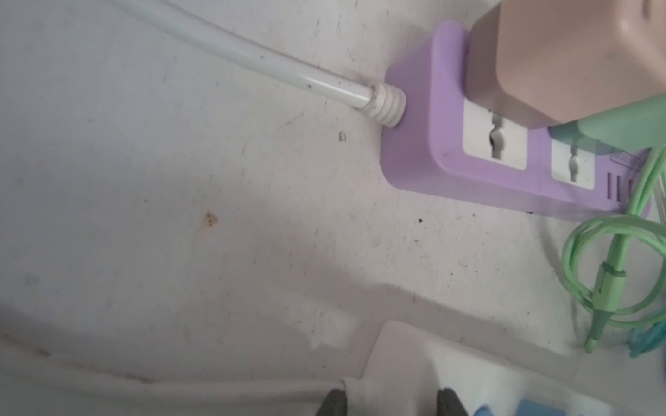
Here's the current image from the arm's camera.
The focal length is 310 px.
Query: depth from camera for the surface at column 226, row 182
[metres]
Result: Approx. 0.104 m
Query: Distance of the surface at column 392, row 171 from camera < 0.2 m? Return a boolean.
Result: True
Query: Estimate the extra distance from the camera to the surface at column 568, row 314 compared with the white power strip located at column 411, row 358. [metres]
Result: Approx. 0.066 m
